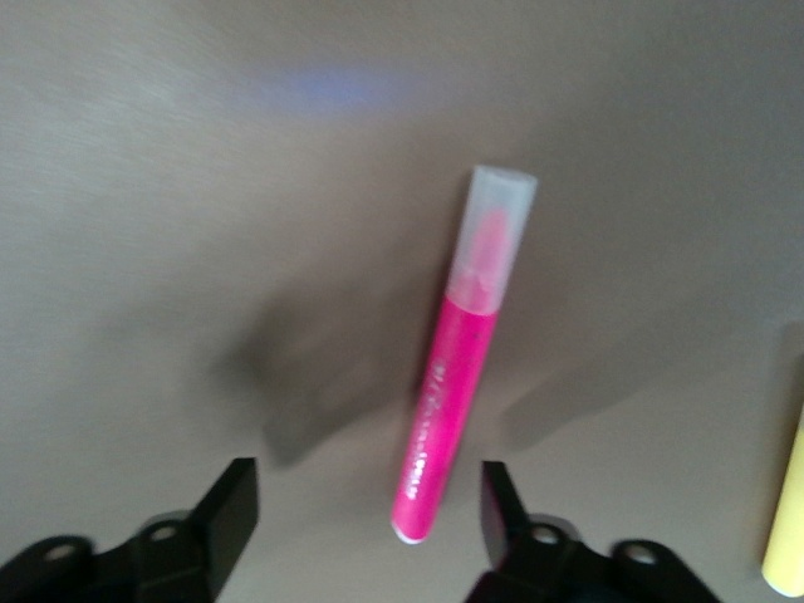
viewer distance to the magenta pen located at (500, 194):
12 centimeters
